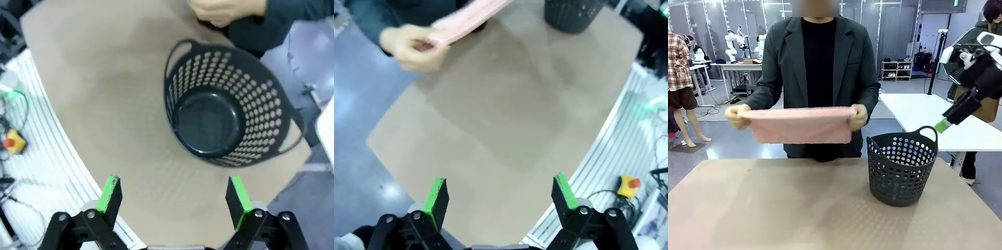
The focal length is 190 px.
From the camera's viewpoint, is point (x=109, y=95) closer in than point (x=314, y=188)? Answer yes or no.

Yes.

If I'm looking through this camera, how far away is point (x=198, y=183)? Use a full sentence.

Along the camera's viewing axis, point (x=198, y=183) is 49.1cm out.

How far would I have to move to get from the dark perforated basket near (x=229, y=119) to point (x=272, y=168) in a straight line? Use a full sentence.

The segment joining the dark perforated basket near (x=229, y=119) and point (x=272, y=168) has a length of 20.3cm.

What depth would a depth sensor at the camera report for the dark perforated basket near (x=229, y=119)? Use a full sentence.

As far as I can tell, the dark perforated basket near (x=229, y=119) is 52.3cm from the camera.

Between point (x=314, y=188) and point (x=126, y=197), what's the distance? Use a full sentence.

The real-world distance between point (x=314, y=188) and point (x=126, y=197) is approximately 175.9cm.

Depth estimate for point (x=272, y=168), please. Use a full sentence.

From the lens, point (x=272, y=168) is about 50.5cm away.

In three-dimensional space, how far apart are point (x=198, y=183) and point (x=108, y=98)? Use a full sentence.

From point (x=198, y=183) to point (x=108, y=98) it is 34.9cm.

